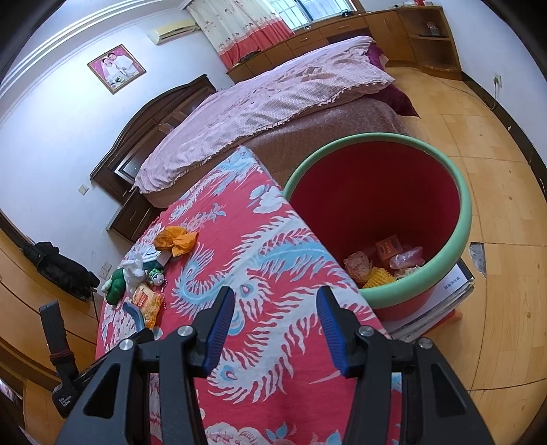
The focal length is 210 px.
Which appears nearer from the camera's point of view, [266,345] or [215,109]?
[266,345]

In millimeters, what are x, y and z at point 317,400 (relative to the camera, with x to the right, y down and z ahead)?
(28, 106, 105)

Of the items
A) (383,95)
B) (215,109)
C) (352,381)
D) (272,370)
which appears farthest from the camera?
(215,109)

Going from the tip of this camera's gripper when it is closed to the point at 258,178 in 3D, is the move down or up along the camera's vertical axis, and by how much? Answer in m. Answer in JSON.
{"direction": "up", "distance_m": 0.125}

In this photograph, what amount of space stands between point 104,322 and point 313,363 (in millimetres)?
525

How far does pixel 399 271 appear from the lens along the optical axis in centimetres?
33.9

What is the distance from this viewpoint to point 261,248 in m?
0.21

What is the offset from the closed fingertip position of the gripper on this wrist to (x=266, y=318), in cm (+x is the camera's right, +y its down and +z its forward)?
(-0.7, 3.0, 3.5)

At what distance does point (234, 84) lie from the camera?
2.75 metres

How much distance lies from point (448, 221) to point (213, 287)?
30.6cm

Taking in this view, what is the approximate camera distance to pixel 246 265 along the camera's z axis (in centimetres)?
21.2

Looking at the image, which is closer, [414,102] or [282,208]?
[282,208]

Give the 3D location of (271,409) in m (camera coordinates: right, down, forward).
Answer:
(-0.002, 0.124, 0.114)

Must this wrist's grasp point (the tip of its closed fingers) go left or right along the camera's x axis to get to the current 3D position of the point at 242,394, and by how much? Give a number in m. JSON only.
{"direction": "left", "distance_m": 0.026}

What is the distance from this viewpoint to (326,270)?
16.0 centimetres

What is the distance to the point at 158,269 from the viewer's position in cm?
30.0

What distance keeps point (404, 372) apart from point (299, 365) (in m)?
0.08

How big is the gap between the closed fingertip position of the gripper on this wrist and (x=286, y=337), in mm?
42

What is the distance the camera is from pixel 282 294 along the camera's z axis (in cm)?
17.1

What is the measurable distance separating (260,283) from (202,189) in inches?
11.41

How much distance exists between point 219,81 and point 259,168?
3.31 meters

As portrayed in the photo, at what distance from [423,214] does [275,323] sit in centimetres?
29.9

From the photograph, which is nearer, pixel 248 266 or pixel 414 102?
pixel 248 266

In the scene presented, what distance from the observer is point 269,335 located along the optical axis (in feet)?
0.50

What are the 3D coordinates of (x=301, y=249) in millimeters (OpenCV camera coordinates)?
(24, 10, 186)

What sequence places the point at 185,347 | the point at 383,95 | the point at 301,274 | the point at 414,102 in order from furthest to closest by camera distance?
the point at 414,102
the point at 383,95
the point at 301,274
the point at 185,347

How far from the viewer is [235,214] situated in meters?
0.28
